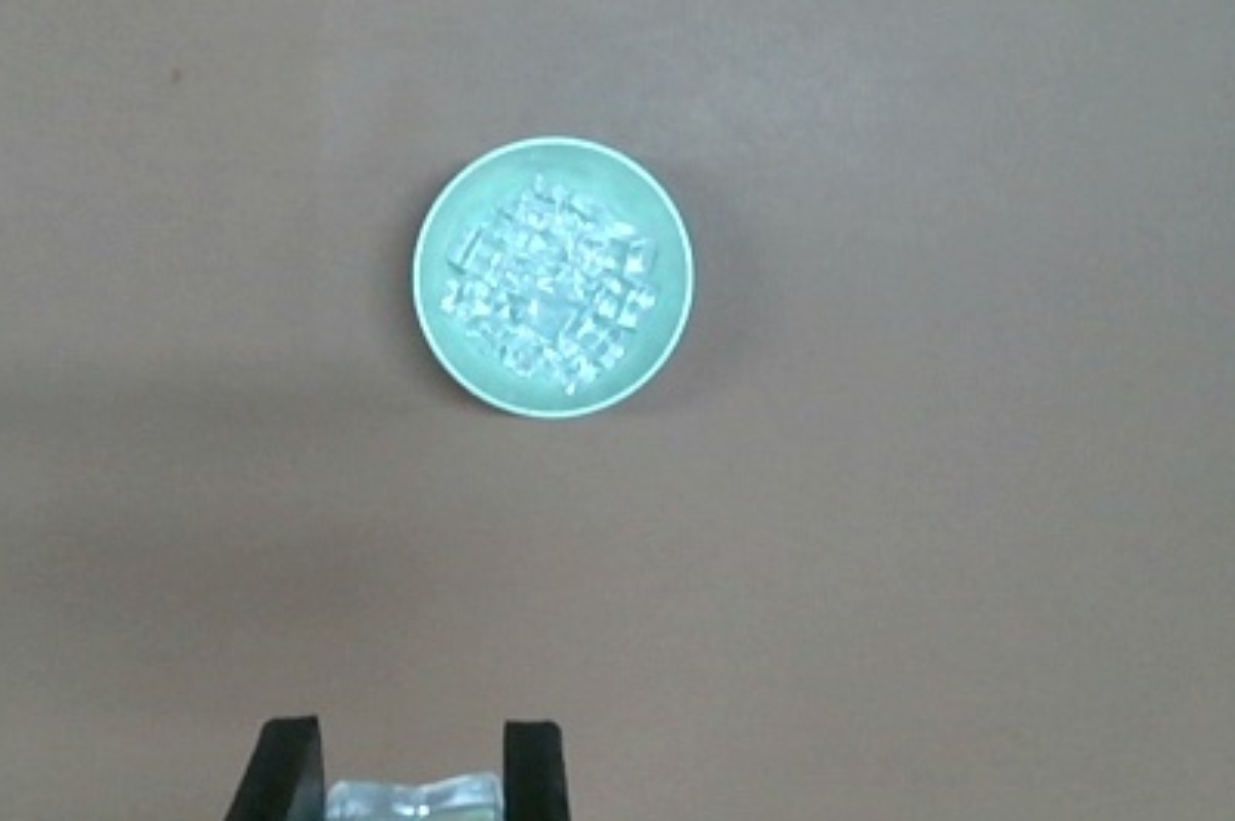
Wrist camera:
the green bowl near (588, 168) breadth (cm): 13.8
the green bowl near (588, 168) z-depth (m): 0.599
